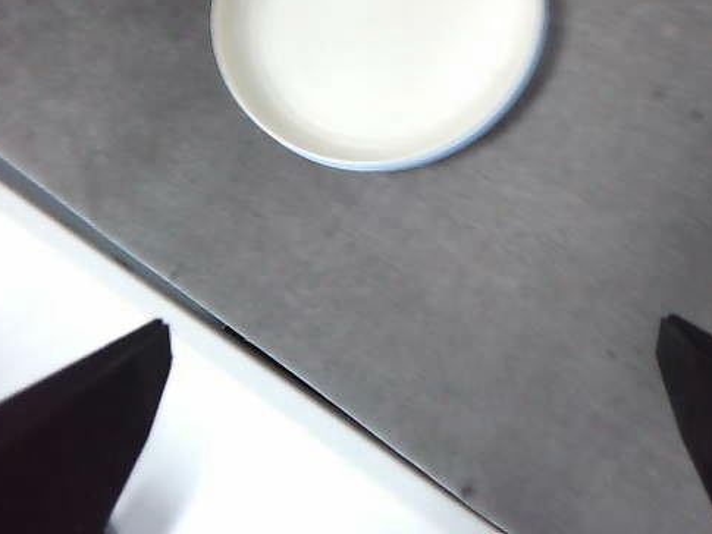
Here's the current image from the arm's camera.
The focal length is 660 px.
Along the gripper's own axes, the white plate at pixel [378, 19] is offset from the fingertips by 0.9 inches to the left, 0.6 inches up and 13.0 inches forward.
